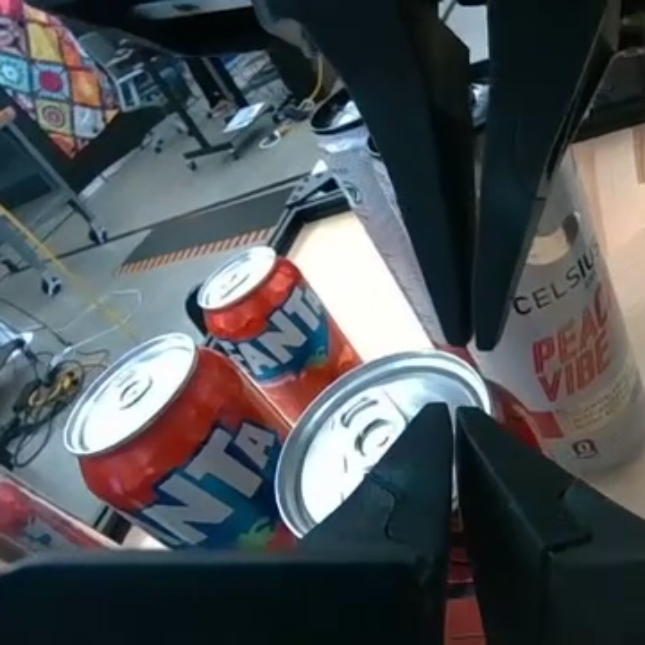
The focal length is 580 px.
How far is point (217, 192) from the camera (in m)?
3.68
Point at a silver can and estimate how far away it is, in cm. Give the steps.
Location: (352, 423)
Endpoints: (276, 485), (466, 363)
Size in the image = √((466 − 276)² + (485 − 363)²) = 226 px
True size ≈ 5.3 cm
Distance = focal length × true size ÷ size in the image = 580 × 5.3 ÷ 226 = 13.6 cm
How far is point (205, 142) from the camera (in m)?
4.26
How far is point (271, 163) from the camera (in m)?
3.60
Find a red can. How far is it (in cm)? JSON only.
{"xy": [269, 321], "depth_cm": 33.4}
